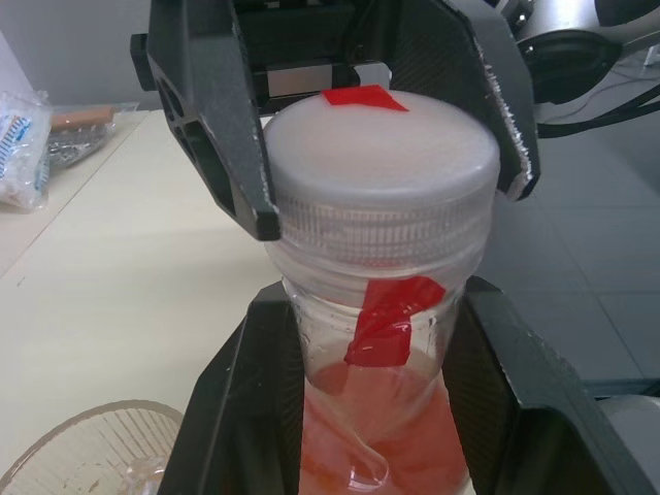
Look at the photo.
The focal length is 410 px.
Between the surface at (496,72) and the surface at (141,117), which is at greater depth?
The surface at (141,117).
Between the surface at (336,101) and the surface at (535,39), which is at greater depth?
The surface at (535,39).
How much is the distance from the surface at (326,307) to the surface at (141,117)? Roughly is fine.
26 inches.
